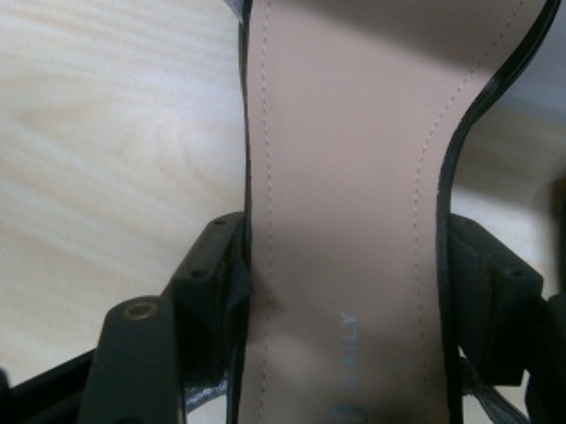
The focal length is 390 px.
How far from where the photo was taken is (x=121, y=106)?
18.7 cm

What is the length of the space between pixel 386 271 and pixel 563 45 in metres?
0.128

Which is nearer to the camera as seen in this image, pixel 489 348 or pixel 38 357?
pixel 489 348

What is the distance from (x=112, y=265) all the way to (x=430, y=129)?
156 mm

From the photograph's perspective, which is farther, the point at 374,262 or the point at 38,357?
the point at 38,357

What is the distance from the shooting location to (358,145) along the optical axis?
83 mm

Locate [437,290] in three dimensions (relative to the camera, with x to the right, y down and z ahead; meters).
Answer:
(0.032, 0.017, 0.079)

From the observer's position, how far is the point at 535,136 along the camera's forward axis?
0.490 feet

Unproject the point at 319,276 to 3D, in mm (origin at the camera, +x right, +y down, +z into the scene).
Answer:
(8, 14, 82)

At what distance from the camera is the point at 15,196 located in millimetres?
196

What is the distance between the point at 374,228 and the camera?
8.1 centimetres

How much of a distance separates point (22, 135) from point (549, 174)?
24.2cm

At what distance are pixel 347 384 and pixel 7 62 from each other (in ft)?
0.740

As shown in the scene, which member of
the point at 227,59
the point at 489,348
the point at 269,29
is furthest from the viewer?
the point at 227,59

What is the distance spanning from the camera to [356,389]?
0.253ft

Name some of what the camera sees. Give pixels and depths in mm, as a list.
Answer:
- wooden table [62, 133]: 193 mm
- beige insole [345, 133]: 84 mm

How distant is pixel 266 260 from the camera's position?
8.4 cm

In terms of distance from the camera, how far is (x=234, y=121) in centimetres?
17.5
